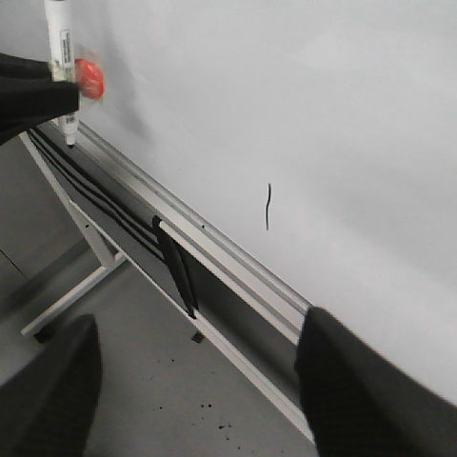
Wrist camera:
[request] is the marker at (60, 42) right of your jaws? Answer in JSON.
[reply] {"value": false}
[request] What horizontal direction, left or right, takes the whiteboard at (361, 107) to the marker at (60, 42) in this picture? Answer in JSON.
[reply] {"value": "left"}
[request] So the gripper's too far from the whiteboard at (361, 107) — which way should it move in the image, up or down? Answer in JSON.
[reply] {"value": "up"}
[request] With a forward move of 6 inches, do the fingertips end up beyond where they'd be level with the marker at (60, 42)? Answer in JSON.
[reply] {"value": false}
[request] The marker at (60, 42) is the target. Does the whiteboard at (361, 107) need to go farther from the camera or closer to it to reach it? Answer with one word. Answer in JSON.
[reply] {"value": "farther"}
